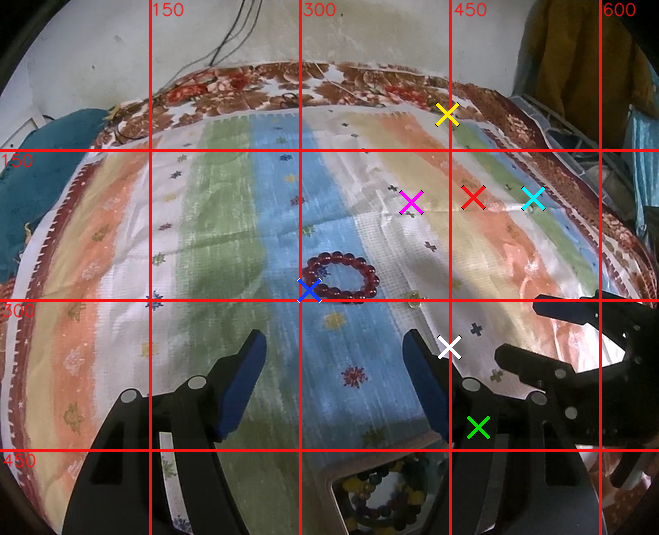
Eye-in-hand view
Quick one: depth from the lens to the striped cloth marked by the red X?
0.387 m.

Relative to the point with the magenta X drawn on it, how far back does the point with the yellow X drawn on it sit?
0.302 m.

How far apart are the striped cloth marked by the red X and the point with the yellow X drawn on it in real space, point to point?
0.482 m.

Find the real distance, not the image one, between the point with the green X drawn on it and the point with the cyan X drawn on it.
0.628 m.

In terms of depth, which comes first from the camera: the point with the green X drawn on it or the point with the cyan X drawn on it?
The point with the green X drawn on it.

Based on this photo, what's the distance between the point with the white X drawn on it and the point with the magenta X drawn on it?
0.214 m.

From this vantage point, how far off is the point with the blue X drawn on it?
0.257 m.

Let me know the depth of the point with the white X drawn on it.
0.229 m.

